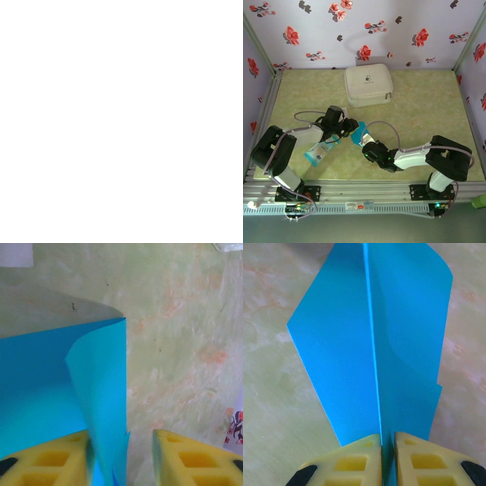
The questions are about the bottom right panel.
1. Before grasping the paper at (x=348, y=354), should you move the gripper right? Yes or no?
no
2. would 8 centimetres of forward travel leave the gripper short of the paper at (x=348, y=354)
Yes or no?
no
